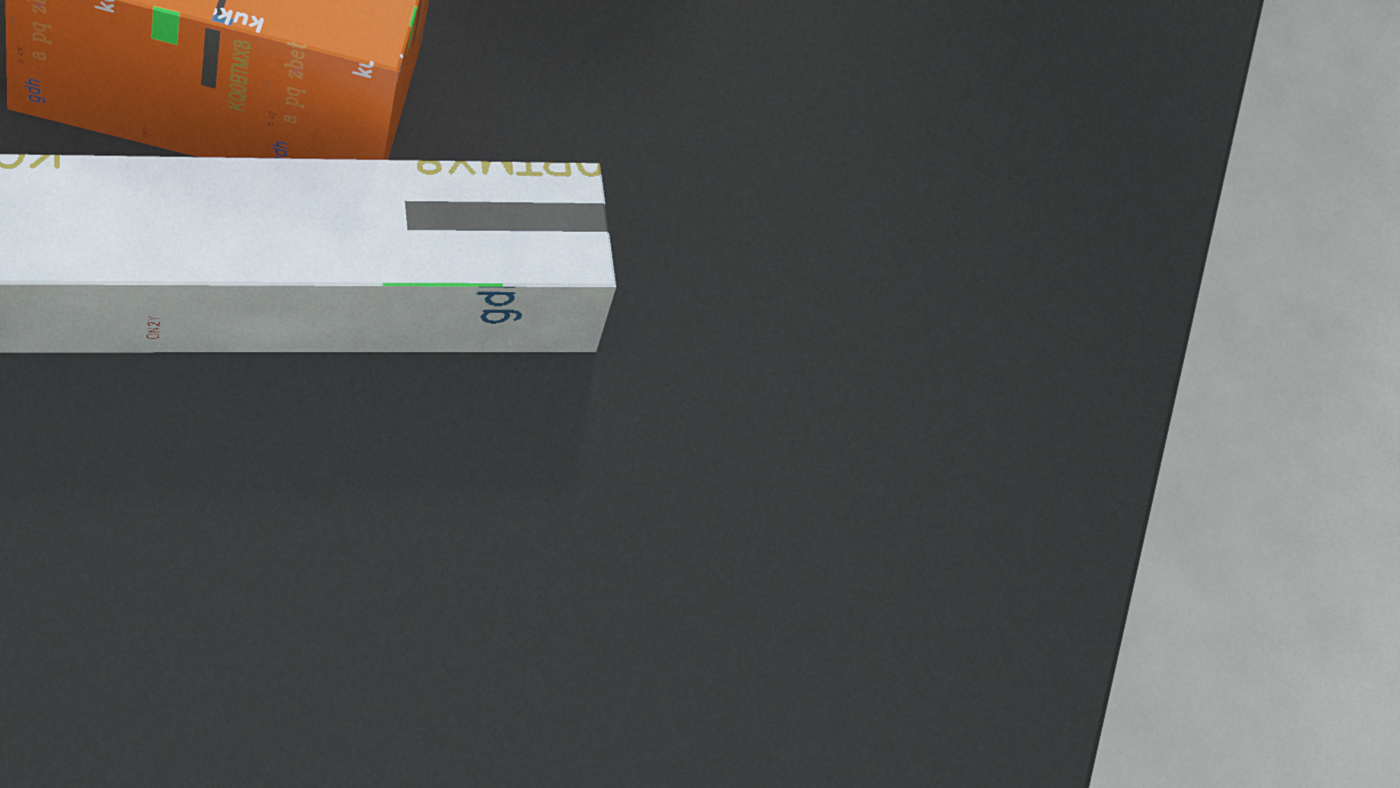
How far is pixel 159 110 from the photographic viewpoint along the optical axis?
87.4cm

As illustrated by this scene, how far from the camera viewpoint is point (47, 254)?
2.676 feet

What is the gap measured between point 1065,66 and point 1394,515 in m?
0.773

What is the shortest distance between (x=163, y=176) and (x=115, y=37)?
4.7 centimetres

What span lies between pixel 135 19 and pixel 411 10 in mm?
83

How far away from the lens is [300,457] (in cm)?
84.1

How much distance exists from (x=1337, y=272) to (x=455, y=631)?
107.1cm

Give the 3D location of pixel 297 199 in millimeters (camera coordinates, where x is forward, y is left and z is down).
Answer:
(843, 122, -59)

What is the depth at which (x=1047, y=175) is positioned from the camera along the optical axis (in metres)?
0.957

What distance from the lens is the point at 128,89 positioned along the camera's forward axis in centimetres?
86.7

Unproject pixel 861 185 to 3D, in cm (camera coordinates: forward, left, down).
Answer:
(93.9, -5.4, -7.0)

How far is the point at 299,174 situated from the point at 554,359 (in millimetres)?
99

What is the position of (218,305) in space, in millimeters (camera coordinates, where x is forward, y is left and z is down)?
(832, 144, -26)

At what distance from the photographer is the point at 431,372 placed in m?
0.866

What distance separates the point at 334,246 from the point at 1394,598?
975 millimetres

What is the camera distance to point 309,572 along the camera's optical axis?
0.821 meters

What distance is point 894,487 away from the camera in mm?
878

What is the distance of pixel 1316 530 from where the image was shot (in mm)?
1660
